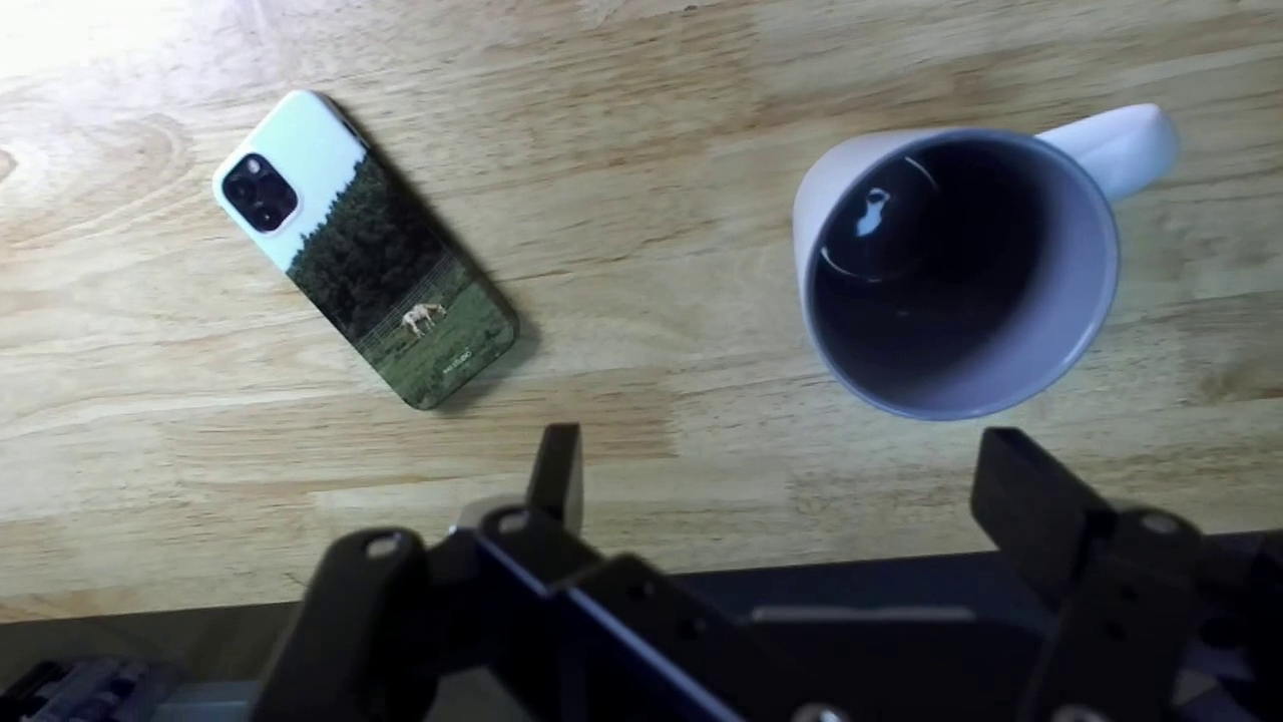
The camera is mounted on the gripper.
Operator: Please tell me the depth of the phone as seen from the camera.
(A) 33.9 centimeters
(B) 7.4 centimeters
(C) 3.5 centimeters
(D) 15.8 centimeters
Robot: (A)
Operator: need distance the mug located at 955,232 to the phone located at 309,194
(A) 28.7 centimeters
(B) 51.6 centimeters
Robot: (A)
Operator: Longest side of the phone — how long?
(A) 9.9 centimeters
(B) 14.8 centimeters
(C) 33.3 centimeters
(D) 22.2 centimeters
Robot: (B)
